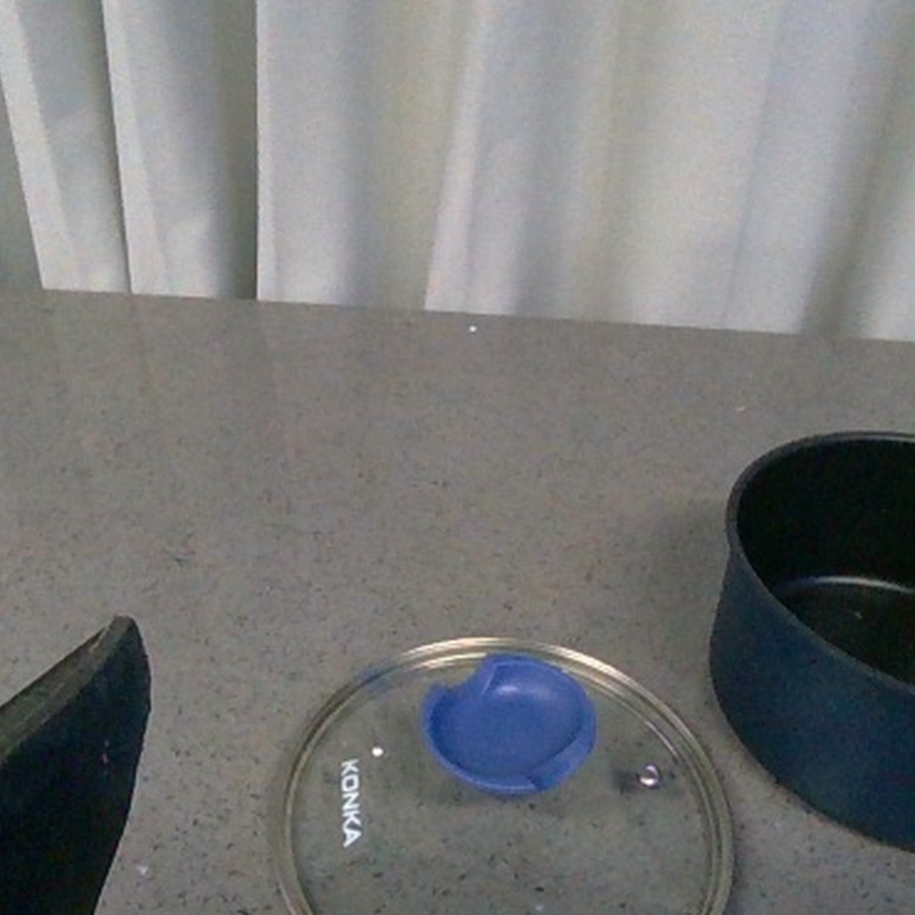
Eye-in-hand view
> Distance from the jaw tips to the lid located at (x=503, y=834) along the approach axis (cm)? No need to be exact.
16
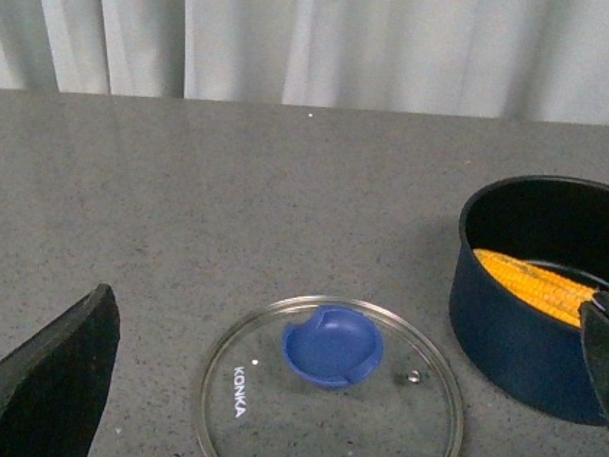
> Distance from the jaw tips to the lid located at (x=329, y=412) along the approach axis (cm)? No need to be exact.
16
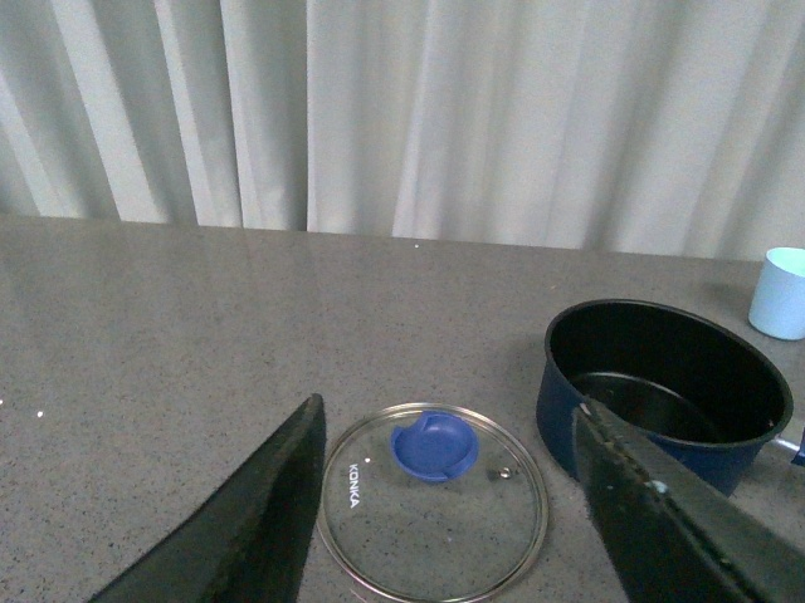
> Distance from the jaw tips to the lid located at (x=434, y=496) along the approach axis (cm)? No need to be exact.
17
